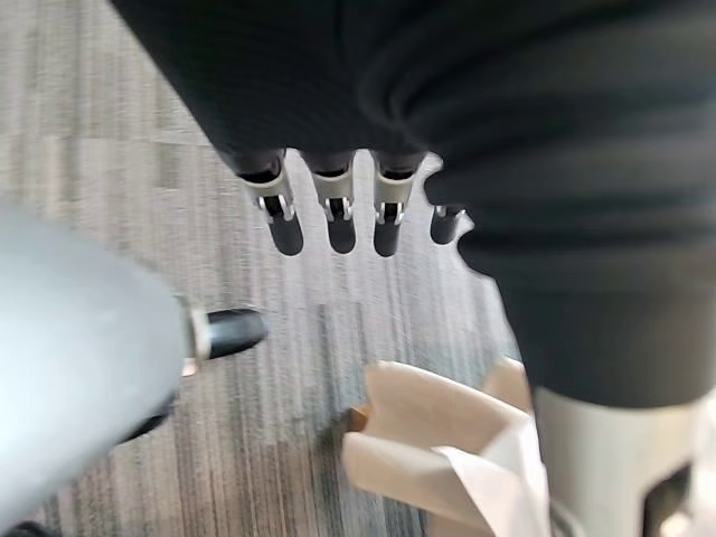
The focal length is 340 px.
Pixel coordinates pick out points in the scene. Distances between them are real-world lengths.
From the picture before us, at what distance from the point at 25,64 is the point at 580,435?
740 millimetres

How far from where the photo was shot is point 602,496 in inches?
2.85

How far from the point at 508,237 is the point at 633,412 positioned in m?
0.04

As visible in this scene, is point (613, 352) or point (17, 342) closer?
point (613, 352)

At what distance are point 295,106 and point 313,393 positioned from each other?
0.54 meters

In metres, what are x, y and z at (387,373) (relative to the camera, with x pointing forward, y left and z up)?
(0.458, -0.027, -0.127)

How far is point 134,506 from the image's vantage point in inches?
17.85

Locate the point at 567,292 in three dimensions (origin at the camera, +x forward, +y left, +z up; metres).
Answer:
(0.059, -0.035, -0.002)

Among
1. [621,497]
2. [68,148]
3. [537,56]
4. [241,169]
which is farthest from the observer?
[68,148]

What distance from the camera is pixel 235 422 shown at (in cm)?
51.0

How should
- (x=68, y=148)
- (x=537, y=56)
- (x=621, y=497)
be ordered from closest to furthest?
1. (x=537, y=56)
2. (x=621, y=497)
3. (x=68, y=148)

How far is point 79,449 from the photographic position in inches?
4.03

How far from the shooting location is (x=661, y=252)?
51 millimetres

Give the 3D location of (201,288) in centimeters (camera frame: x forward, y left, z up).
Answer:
(51.6, 25.2, -1.4)

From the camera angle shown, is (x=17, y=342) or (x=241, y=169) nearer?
(x=17, y=342)

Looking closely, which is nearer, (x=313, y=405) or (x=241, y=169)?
(x=241, y=169)

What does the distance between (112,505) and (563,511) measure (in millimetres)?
581

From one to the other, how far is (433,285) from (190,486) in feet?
1.66

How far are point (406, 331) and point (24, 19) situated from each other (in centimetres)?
75.6

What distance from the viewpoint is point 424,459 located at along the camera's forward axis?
1.038ft

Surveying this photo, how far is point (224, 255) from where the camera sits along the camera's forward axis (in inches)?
20.96

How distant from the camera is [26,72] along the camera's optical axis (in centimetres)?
46.7

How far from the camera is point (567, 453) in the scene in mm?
74
